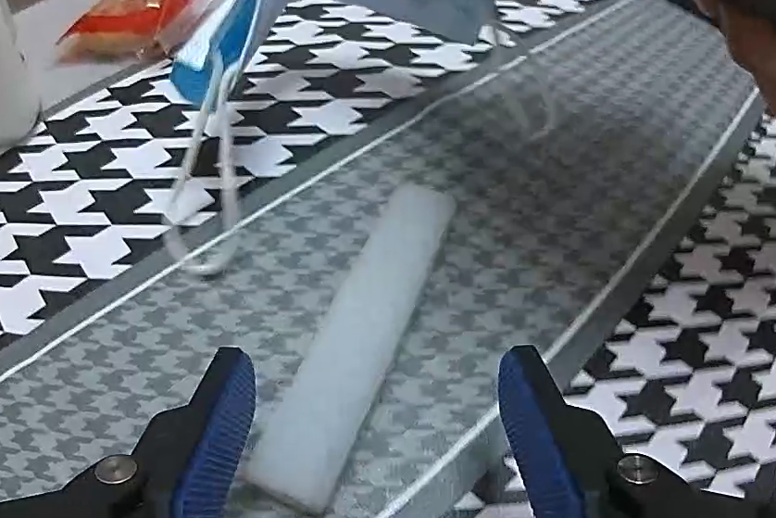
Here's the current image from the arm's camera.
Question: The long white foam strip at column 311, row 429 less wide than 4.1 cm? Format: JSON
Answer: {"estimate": true}

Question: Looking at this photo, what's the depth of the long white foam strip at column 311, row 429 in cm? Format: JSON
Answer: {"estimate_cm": 13.2}

